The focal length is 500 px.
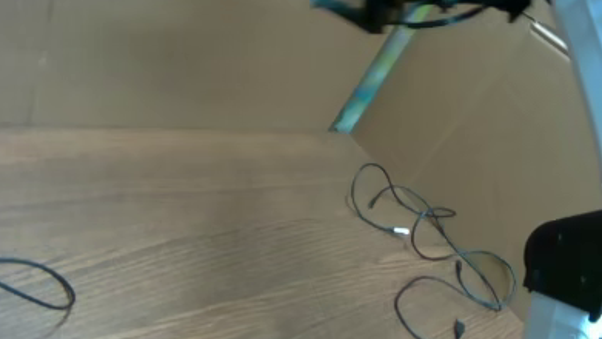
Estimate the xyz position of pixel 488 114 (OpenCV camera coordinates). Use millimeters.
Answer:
(381, -110, 1014)

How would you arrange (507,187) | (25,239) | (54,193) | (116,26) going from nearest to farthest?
(25,239) < (54,193) < (116,26) < (507,187)

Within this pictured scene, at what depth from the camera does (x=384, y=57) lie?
1.15 metres

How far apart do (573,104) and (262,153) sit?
583 mm

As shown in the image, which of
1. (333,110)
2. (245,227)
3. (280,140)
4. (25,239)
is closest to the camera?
(25,239)

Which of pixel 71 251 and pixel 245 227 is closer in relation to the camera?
pixel 71 251

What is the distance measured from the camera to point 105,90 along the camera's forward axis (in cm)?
79.5

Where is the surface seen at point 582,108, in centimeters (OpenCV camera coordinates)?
(50.3, -10.8, 88.7)

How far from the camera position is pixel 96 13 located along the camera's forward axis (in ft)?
2.33

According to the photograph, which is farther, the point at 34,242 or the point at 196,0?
the point at 196,0

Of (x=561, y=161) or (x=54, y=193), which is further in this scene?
(x=561, y=161)

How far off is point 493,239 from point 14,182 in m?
0.86

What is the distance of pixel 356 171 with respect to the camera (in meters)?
1.13

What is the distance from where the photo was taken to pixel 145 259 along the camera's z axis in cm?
66.2

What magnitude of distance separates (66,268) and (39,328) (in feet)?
0.29

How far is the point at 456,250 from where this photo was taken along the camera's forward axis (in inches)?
41.99

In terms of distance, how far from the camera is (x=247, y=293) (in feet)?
2.29

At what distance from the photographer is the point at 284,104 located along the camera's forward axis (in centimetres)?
106.0

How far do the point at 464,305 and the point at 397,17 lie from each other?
61.2cm

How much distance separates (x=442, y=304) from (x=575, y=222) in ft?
1.84

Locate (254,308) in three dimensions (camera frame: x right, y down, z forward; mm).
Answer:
(-63, 192, 680)

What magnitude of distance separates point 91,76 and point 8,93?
0.11m

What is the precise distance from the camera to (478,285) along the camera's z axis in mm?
995
